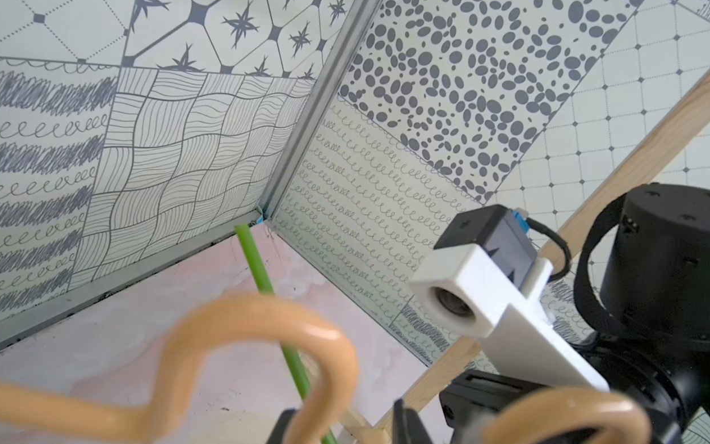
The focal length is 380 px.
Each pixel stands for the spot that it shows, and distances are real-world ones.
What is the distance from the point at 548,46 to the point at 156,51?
512mm

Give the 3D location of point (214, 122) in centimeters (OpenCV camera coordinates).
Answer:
(-18.4, -12.1, 49.2)

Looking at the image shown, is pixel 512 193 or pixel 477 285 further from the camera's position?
pixel 512 193

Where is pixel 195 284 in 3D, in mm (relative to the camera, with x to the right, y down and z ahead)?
(-227, 83, 539)

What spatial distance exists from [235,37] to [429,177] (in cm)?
37.8

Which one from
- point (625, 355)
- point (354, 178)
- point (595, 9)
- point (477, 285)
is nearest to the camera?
point (477, 285)

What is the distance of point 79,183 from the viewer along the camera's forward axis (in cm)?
36.9

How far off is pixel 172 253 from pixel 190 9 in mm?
340

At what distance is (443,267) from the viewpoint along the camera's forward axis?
0.155 metres

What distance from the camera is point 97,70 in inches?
12.42

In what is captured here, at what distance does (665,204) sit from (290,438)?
20.1cm

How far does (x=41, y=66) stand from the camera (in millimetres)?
276

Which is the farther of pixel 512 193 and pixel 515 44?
pixel 512 193

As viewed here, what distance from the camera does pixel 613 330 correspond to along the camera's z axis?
0.206 m

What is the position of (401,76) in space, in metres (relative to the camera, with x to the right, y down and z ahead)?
(0.078, -0.230, 0.646)

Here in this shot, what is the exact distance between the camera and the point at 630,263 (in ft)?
0.628

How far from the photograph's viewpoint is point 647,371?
0.191 m

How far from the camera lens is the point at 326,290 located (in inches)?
27.04

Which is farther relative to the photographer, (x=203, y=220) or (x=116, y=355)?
(x=203, y=220)

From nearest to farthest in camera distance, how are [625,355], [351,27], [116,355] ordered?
[625,355] < [116,355] < [351,27]

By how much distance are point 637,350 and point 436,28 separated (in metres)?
0.535

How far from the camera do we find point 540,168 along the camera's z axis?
59.8 cm

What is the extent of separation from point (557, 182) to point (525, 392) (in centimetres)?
49.1
